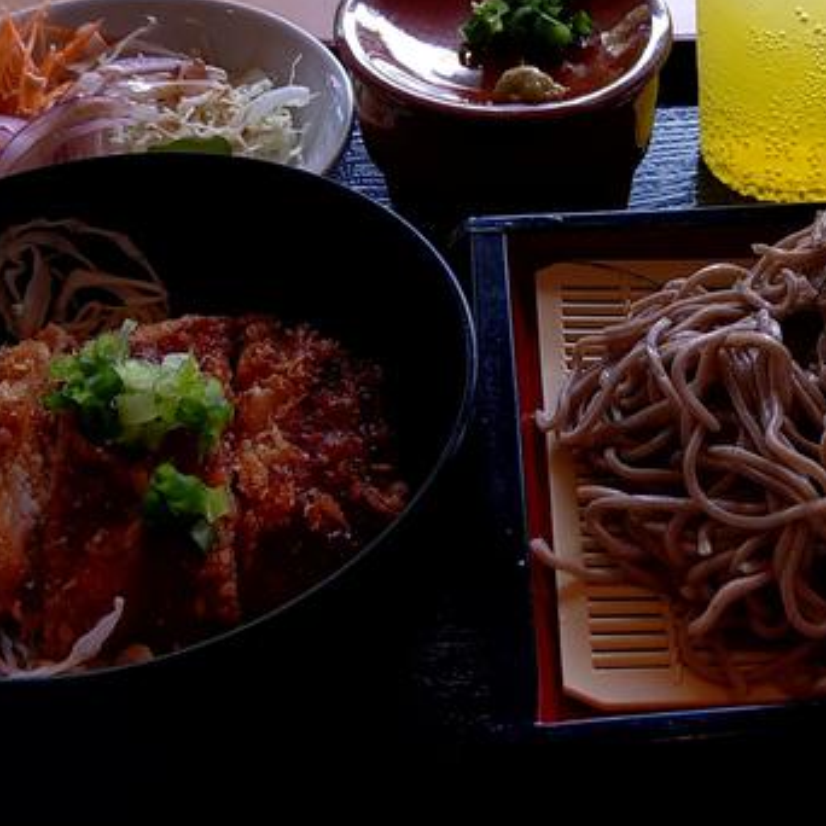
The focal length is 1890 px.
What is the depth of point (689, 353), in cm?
41.4
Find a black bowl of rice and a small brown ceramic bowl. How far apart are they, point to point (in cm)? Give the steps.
Black bowl of rice: pixel (90, 431), depth ~ 36.7 cm
Small brown ceramic bowl: pixel (455, 92), depth ~ 47.6 cm
Difference across the image ~ 9.8 cm
Depth difference = 47.6 - 36.7 = 10.9 cm
Distance = sqrt(difference across the image**2 + depth difference**2) = sqrt(9.8**2 + 10.9**2) = 14.7 cm
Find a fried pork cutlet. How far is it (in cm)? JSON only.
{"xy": [80, 501], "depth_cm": 36.8}
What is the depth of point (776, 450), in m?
0.397
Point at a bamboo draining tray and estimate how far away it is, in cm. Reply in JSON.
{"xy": [643, 619], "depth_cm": 38.7}
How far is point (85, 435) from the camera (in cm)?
36.8
